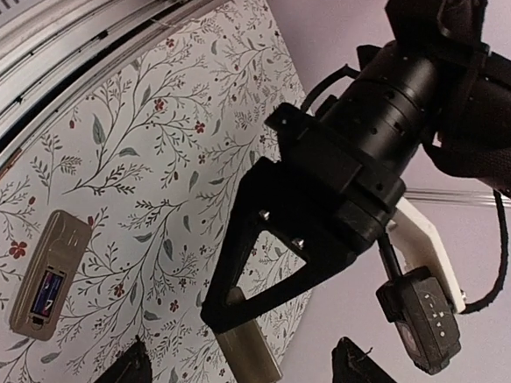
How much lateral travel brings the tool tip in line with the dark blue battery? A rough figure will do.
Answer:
Left by 18 cm.
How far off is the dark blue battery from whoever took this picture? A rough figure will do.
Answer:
Approx. 24 cm.
